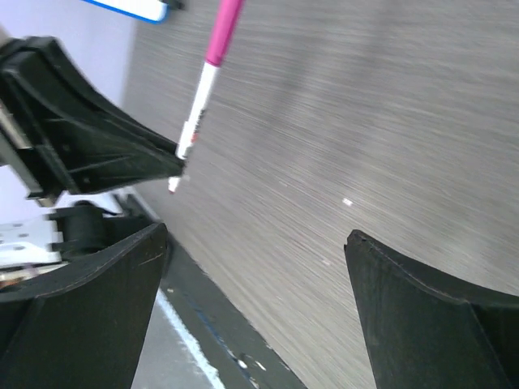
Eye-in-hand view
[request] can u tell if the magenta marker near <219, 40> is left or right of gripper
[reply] left
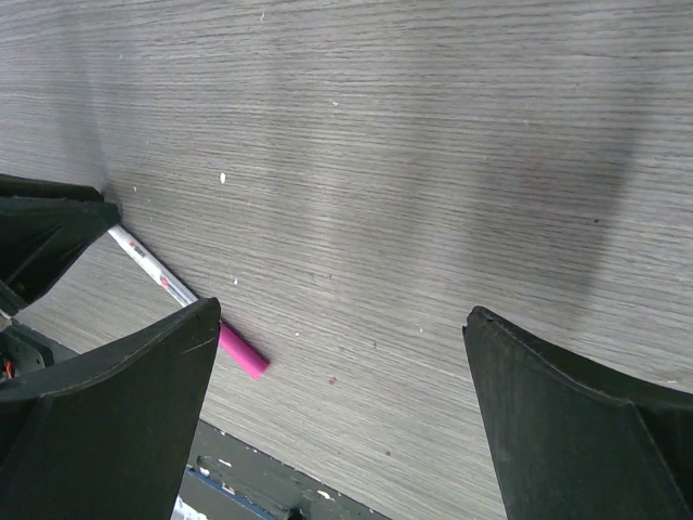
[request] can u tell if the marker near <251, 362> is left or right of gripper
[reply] left
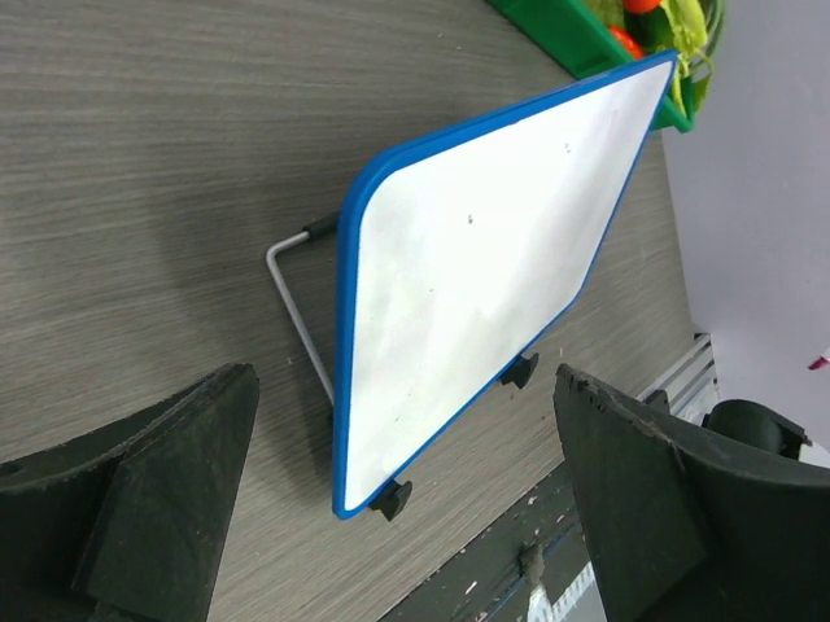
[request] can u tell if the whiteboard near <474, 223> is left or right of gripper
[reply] right
